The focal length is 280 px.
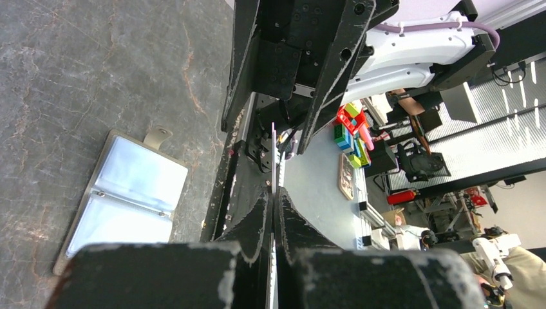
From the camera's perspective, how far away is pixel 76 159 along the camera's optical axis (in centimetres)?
28.8

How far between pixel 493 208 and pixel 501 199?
0.498 ft

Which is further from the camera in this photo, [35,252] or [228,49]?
[228,49]

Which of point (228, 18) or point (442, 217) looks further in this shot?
point (442, 217)

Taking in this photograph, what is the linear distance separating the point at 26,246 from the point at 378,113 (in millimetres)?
1443

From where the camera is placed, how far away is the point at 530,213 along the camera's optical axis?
11.913 ft

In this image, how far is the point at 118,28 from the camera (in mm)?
382

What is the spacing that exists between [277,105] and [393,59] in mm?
223

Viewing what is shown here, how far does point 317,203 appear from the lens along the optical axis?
66.8 centimetres

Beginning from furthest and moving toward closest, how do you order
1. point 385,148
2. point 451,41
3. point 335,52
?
1. point 385,148
2. point 451,41
3. point 335,52

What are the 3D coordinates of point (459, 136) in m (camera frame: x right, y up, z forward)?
(2.439, 0.256, 3.715)

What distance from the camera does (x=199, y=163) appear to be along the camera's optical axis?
419 mm

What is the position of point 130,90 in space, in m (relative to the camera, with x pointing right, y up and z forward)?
(-0.194, 0.086, 0.366)

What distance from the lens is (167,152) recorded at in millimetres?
379

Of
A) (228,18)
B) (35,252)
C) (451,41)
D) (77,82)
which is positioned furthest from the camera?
(228,18)

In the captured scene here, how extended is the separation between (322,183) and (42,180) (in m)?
0.58

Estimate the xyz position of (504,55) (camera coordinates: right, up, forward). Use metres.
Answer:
(0.644, 0.287, 0.785)

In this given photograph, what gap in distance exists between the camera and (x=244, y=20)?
0.21 meters

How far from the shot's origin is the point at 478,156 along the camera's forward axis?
3587 millimetres

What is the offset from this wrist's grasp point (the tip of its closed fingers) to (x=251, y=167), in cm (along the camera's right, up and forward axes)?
(-4.6, -0.4, 36.4)

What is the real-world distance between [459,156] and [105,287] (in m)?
4.39

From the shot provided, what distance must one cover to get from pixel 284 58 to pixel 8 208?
0.27m

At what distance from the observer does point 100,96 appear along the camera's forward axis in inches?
13.00

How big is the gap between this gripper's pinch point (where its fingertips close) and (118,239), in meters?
0.22

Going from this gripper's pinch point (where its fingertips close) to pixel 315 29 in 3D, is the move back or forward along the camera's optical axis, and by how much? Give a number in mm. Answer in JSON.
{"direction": "forward", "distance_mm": 75}

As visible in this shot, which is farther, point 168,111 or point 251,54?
point 168,111

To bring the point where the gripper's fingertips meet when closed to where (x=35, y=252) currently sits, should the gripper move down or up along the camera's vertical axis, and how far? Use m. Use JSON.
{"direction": "down", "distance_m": 0.065}
